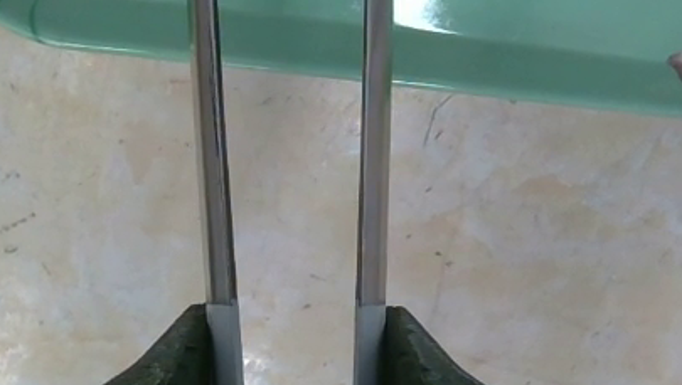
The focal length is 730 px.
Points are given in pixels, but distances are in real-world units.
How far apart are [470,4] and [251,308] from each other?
0.122m

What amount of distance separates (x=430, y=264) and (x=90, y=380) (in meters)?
0.128

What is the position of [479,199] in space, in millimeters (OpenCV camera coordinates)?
(45, 2, 238)

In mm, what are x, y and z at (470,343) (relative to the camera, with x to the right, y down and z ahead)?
(47, 55, 265)

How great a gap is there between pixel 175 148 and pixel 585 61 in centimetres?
12.3

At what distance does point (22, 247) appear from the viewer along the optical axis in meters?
0.231

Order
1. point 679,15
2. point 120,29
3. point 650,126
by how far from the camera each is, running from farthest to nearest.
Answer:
point 650,126, point 679,15, point 120,29

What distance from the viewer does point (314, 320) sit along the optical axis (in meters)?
0.254

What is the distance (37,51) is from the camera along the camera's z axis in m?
0.203

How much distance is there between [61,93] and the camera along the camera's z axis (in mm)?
209

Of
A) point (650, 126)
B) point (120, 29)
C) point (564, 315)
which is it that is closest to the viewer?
point (120, 29)

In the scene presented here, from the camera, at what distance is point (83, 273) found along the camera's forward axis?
0.237m

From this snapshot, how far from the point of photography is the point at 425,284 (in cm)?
25.1

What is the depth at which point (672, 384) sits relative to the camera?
0.930ft

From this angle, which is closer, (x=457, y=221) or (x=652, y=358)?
(x=457, y=221)

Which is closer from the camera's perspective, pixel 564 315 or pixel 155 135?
pixel 155 135

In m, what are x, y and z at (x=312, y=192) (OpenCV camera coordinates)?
(-0.009, 0.000, 0.231)

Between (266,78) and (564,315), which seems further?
(564,315)

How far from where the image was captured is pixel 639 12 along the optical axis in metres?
0.210

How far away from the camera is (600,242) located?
0.250 metres

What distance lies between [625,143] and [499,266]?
5.7 centimetres

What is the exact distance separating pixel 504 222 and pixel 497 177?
1.7 centimetres
